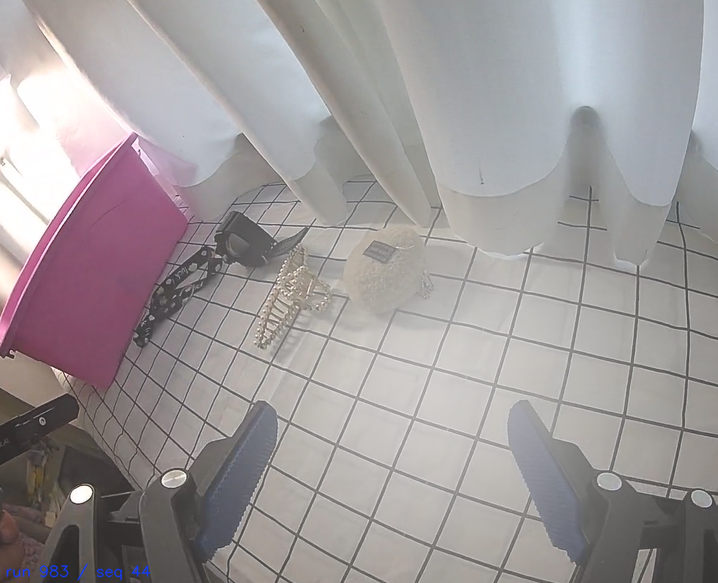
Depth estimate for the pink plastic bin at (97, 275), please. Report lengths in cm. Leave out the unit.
38.1
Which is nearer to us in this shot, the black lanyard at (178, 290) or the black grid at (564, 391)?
black grid
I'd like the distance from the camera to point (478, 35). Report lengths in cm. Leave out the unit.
13.5
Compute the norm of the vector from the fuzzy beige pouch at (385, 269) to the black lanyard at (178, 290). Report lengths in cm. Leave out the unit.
32.0
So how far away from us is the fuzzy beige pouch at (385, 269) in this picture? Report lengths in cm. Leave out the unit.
26.4
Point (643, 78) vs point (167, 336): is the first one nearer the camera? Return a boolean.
True
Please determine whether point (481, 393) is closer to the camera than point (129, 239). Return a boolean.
True
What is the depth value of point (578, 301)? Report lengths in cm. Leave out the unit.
22.9
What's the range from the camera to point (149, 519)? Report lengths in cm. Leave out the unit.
5.6
